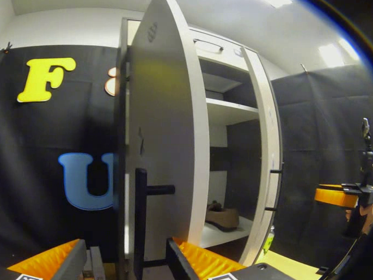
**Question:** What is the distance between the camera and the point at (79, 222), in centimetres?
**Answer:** 68.9

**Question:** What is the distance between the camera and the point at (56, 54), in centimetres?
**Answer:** 69.7

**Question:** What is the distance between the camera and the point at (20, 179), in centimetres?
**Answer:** 51.5

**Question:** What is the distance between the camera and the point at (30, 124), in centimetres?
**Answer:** 58.4

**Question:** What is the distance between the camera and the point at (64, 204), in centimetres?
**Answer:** 65.5

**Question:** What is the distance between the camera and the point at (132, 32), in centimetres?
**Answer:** 43.2

